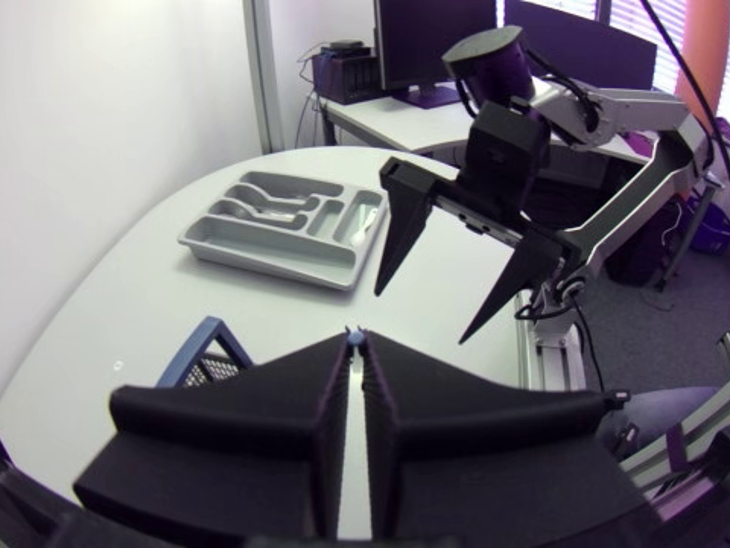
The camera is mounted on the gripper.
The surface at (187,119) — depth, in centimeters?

That's 86.8 cm.

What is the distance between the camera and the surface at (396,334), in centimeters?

Around 51.4 cm.

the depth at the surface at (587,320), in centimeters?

Its depth is about 134.8 cm.

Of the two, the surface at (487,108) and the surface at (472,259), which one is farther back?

The surface at (472,259) sits farther back.

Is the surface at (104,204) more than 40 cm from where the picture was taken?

Yep.

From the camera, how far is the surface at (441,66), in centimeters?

Somewhere near 118.7 cm.

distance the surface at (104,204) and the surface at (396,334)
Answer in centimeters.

72.4 cm

